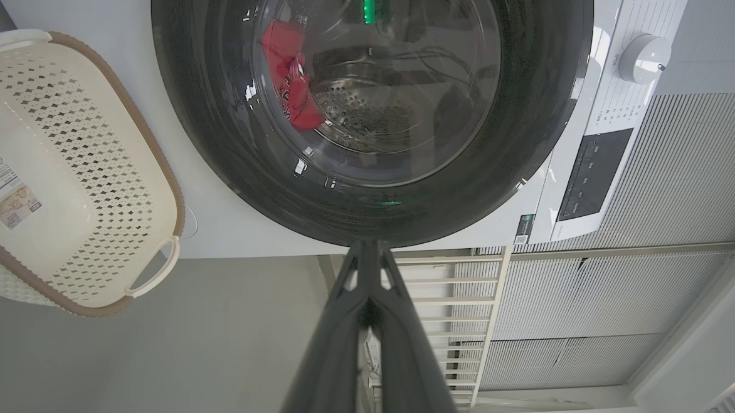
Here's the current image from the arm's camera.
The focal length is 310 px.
### Where along the depth axis is the knob at pixel [644, 57], counting from the camera in centimetres? A rough figure will do.
35 cm.

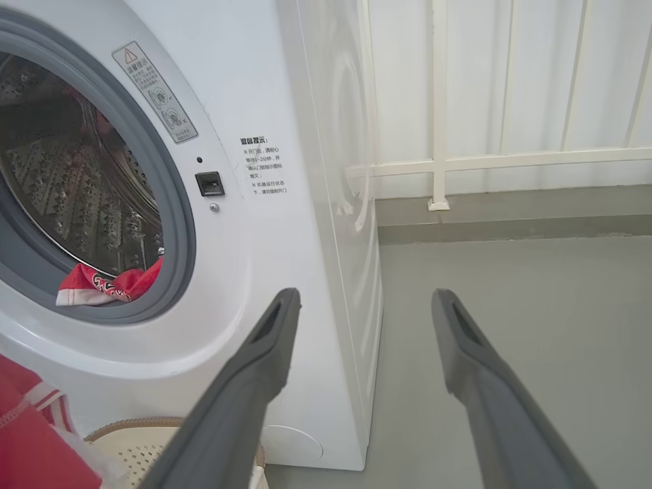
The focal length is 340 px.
### Where along the depth axis is the white railing at pixel [532, 157], counting from the camera in centimetres? A rough figure will do.
109 cm.

